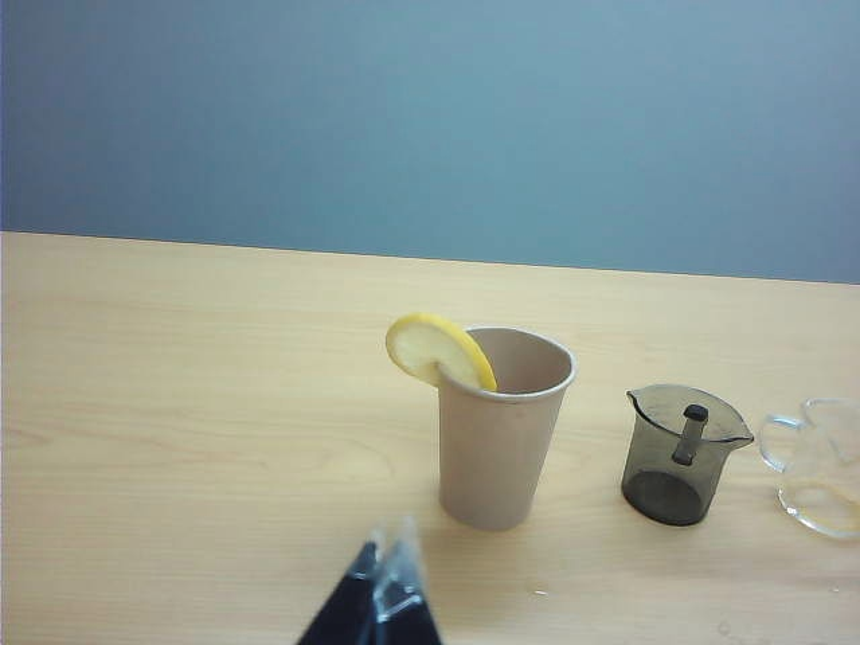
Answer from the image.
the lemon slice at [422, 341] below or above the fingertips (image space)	above
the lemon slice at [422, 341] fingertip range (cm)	20
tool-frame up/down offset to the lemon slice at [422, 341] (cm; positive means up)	-7
